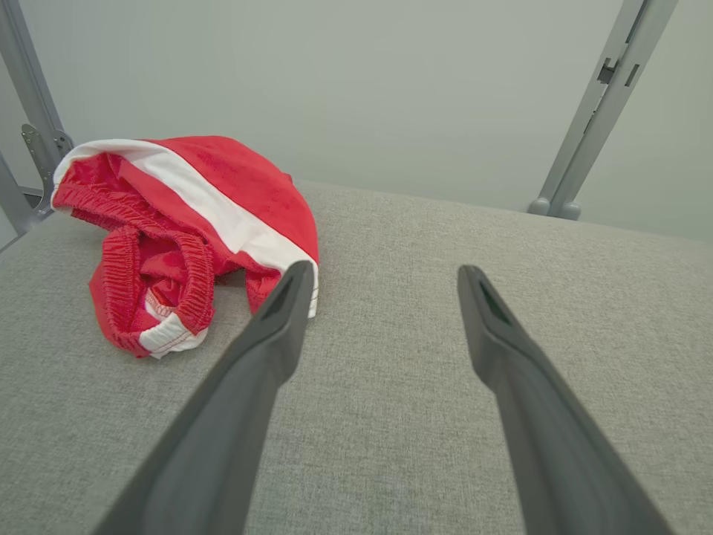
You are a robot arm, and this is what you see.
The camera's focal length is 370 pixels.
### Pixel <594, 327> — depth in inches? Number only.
10.2

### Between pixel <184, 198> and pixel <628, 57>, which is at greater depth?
pixel <628, 57>

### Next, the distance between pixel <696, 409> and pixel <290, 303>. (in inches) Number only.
10.9

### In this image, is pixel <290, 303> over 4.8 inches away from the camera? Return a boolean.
false

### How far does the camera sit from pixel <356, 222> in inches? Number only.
13.4

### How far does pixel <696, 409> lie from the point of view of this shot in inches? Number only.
8.4

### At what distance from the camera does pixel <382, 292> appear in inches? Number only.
10.6

